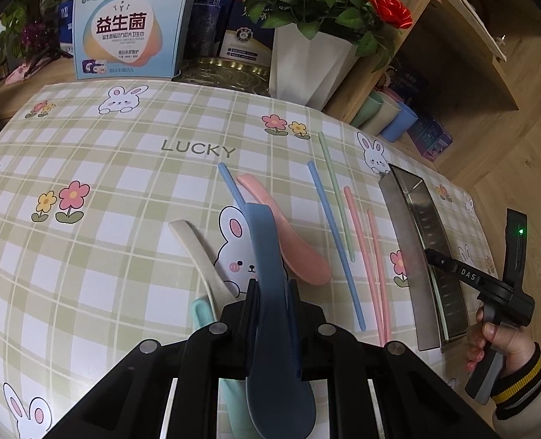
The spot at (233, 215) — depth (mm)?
231mm or so.
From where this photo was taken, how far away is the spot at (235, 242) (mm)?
Maybe 215mm.
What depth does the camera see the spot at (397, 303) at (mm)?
Around 237mm.
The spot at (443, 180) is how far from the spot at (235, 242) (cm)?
I'd say 60.5cm.
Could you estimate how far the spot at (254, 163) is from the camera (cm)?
It's roughly 28.0cm from the lens.
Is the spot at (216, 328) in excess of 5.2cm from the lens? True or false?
True.
